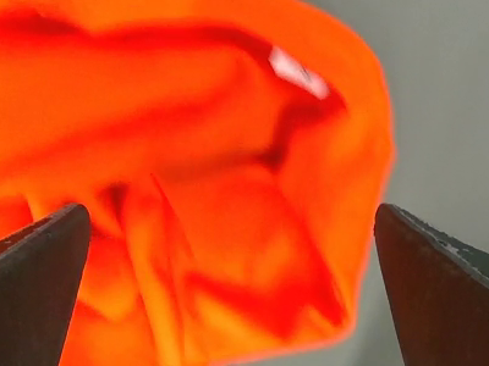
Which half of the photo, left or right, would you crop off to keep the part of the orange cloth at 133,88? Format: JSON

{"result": "right"}

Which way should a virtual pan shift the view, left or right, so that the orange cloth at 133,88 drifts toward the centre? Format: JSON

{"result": "left"}

